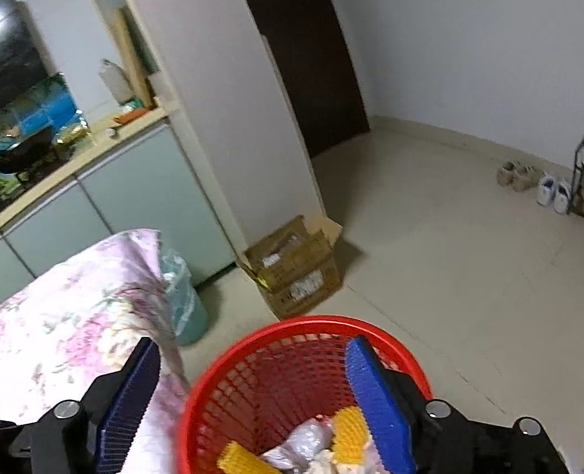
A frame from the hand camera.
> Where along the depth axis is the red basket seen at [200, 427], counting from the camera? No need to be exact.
about 26 cm
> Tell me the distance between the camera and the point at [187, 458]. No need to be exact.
about 22 cm
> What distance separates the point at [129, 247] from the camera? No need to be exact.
about 53 cm
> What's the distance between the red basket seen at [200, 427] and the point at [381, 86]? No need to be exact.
about 226 cm
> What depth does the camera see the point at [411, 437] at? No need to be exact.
about 7 cm
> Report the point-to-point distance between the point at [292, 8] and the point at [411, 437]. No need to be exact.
about 221 cm
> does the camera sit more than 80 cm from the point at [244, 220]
yes
